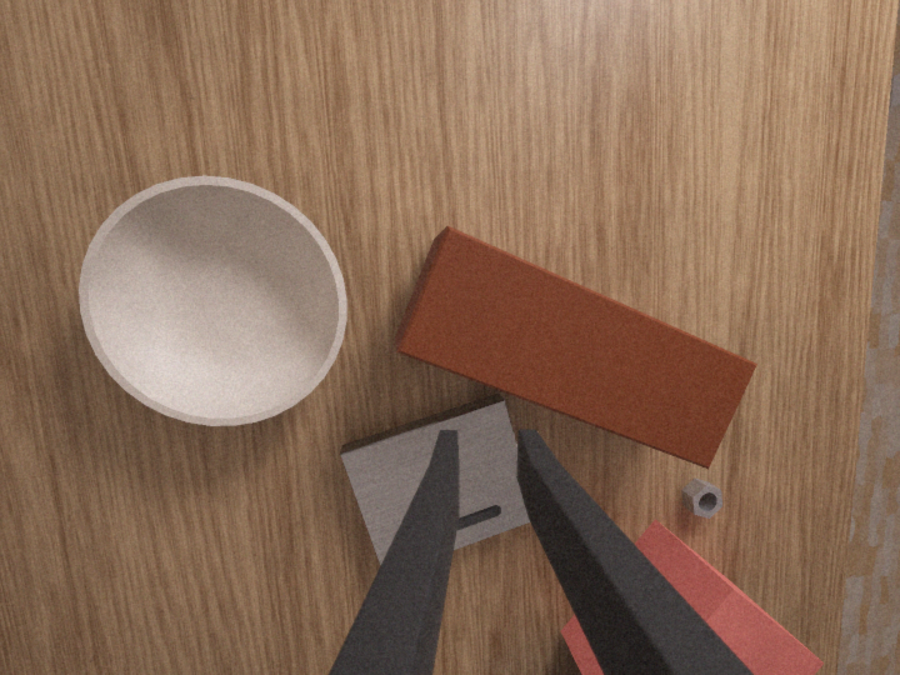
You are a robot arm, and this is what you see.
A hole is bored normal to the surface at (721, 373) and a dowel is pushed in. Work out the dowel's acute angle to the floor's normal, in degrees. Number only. 0
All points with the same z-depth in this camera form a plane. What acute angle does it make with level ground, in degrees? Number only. 11
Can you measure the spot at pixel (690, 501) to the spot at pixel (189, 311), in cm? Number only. 25.0
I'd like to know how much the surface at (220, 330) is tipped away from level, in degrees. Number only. 0
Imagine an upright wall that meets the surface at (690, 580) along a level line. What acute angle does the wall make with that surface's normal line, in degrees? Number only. 90
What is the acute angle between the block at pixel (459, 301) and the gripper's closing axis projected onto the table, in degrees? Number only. 22
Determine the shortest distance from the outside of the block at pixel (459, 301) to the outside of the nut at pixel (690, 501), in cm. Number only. 4.0
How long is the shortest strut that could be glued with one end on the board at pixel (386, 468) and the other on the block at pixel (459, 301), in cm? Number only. 0.8
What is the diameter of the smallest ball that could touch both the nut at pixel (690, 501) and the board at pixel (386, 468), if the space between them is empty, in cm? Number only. 8.2
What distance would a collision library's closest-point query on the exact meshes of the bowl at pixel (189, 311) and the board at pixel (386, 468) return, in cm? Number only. 3.2
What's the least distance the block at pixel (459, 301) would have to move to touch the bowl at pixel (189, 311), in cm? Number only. 2.0
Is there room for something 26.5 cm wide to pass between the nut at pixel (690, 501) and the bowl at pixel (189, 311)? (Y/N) N
